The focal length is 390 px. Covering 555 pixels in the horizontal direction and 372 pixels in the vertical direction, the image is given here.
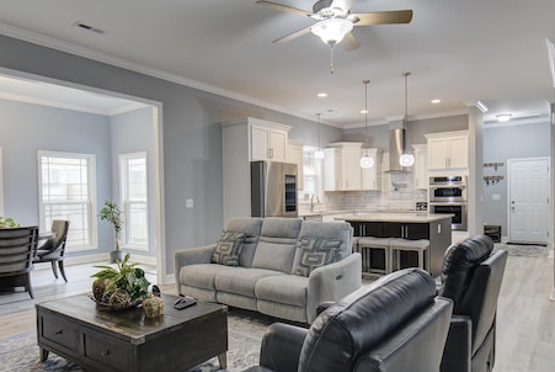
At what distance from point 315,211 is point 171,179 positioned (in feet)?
12.3

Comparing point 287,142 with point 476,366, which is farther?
point 287,142

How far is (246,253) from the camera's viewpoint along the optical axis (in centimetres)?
436

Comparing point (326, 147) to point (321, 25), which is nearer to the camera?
point (321, 25)

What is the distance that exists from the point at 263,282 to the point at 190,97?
330cm

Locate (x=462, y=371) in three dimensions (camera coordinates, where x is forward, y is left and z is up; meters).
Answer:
(1.80, -0.89, -0.89)

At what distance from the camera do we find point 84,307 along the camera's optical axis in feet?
9.45

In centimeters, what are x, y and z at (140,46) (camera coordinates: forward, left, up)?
(449, 148, 153)

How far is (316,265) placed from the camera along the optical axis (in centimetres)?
369

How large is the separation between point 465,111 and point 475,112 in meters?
0.50

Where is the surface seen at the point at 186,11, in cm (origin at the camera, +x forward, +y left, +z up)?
(365, 81, 157)

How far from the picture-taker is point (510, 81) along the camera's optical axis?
5.55m

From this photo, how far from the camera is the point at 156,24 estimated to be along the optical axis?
154 inches

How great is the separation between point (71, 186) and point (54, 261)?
204cm

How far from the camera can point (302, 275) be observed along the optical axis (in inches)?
148

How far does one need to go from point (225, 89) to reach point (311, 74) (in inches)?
59.6

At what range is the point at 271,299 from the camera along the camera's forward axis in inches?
139

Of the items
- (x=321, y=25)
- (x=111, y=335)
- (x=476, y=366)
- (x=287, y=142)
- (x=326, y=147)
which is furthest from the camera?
(x=326, y=147)

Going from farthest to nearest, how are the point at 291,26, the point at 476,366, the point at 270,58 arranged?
the point at 270,58
the point at 291,26
the point at 476,366

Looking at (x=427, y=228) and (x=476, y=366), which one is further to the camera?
(x=427, y=228)

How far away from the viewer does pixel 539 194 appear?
842 centimetres

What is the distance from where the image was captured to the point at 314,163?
8565mm

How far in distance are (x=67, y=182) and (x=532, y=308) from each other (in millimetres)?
7389
